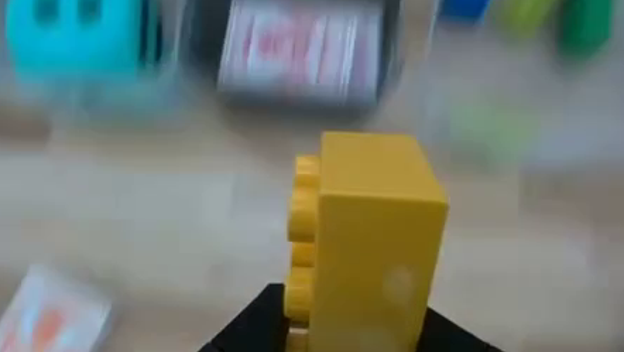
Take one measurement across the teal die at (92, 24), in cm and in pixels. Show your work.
Physical size ≈ 8.3 cm
Edges: (6, 24), (140, 24)
Size in the image = 140 - 6 = 134 px
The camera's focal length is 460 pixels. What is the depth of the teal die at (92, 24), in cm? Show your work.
Depth = focal length · physical size / size in the image = 460 · 8.3 / 134 = 28.5 cm
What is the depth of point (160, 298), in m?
0.335
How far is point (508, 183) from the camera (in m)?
0.343
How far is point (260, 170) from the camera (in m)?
0.349
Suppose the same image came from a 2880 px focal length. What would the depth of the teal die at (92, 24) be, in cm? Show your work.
Depth = focal length · physical size / size in the image = 2880 · 8.3 / 134 = 178.4 cm
